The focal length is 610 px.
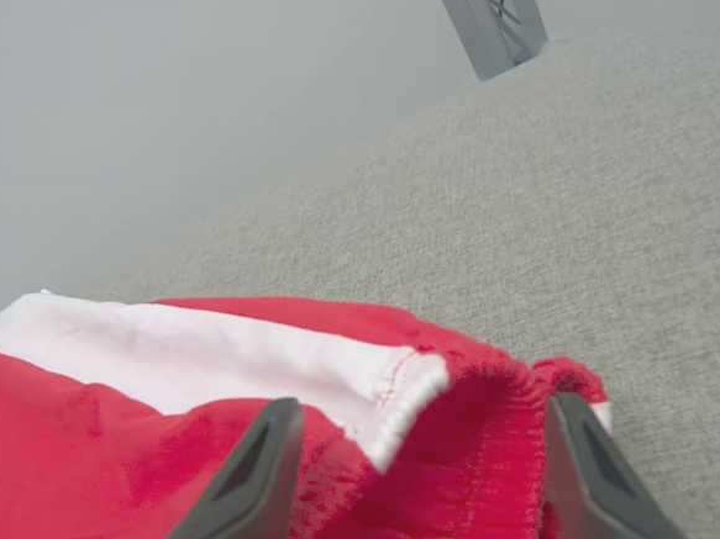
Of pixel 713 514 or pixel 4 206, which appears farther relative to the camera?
pixel 4 206

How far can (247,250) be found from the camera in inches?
11.18

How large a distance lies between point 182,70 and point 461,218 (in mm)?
486

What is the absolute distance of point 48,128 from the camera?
67.3 centimetres

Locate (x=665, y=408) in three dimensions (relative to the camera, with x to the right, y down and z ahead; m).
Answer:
(0.062, 0.028, 0.116)

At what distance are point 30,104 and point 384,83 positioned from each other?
0.355 meters

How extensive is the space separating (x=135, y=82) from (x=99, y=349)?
476 millimetres

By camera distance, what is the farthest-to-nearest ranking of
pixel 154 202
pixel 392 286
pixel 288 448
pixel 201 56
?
pixel 154 202, pixel 201 56, pixel 392 286, pixel 288 448

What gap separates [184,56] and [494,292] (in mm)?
523

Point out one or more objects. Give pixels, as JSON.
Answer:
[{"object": "gathered waistband", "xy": [440, 512]}]

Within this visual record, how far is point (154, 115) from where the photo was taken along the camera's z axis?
0.649 m

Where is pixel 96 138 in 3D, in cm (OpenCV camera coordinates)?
(-26.8, -13.1, 67.3)

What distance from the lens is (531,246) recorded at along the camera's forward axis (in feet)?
0.579

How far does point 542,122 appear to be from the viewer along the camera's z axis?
22.8cm

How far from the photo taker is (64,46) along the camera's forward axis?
2.032ft

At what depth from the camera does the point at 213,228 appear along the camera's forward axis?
0.338 metres

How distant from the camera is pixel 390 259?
21.2cm

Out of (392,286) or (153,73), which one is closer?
(392,286)
